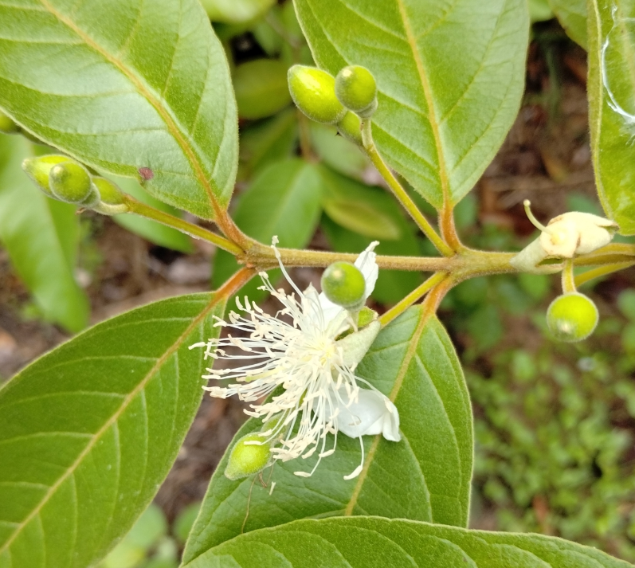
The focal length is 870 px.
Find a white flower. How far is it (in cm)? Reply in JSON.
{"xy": [304, 371], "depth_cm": 13.9}
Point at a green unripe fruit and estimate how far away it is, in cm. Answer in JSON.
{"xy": [315, 94], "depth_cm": 12.2}
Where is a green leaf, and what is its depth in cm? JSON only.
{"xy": [386, 464], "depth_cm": 13.5}
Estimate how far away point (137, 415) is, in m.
0.138
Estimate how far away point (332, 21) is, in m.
0.135
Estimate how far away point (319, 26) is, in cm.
13.5
